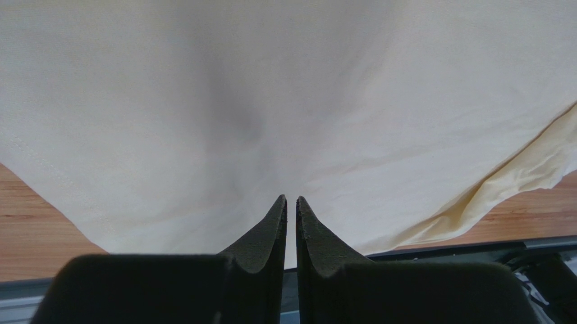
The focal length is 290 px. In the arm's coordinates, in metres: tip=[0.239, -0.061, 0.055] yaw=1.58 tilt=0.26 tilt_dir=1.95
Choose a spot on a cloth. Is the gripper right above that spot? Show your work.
Cloth: pixel (191, 108)
Spot straight below the gripper: (272, 140)
Offset right in the picture ≈ -0.043 m
Offset up in the picture ≈ 0.031 m
Picture right, in the arm's axes = (cos(yaw), sin(yaw)) = (cos(1.58), sin(1.58)) = (-0.009, 1.000)
Picture up, in the arm's axes = (-sin(yaw), cos(yaw)) = (-1.000, -0.009)
Move = offset right × picture right + offset up × picture up = -0.043 × (-0.009, 1.000) + 0.031 × (-1.000, -0.009) = (-0.031, -0.043) m
Target = tip + move = (0.239, -0.061) + (-0.031, -0.043) = (0.208, -0.104) m
Length of the move = √((-0.031)² + (-0.043)²) = 0.053 m
Lined up (within 0.02 m)? 0.053 ≥ 0.02, so no
